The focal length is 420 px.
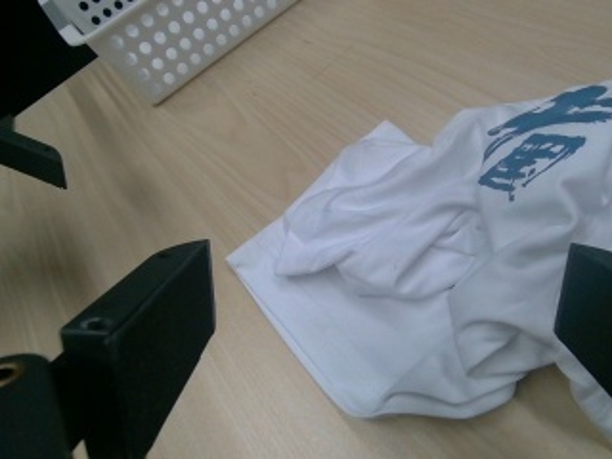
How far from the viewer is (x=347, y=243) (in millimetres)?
206

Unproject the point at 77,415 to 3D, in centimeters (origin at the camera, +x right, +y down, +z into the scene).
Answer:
(-3.3, 2.8, 6.4)

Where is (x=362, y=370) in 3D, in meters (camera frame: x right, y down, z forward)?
(0.026, 0.065, 0.191)

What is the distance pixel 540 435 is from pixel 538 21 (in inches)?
10.06

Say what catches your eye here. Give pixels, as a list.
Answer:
- cloth (473, 259)

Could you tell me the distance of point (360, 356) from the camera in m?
0.194

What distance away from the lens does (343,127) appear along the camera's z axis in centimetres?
28.2

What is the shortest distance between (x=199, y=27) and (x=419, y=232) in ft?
0.907

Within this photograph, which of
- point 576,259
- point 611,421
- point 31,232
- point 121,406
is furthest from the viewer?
point 31,232

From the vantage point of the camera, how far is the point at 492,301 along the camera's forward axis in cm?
14.8

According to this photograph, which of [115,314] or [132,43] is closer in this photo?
[115,314]

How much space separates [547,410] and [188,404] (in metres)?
0.167

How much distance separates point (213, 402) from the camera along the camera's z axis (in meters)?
0.212

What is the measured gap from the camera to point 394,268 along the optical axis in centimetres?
18.8

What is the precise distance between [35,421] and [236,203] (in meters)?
0.232

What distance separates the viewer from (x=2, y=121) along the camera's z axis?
0.872 ft

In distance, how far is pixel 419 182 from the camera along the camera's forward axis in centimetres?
20.0

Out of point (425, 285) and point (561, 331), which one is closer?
point (561, 331)
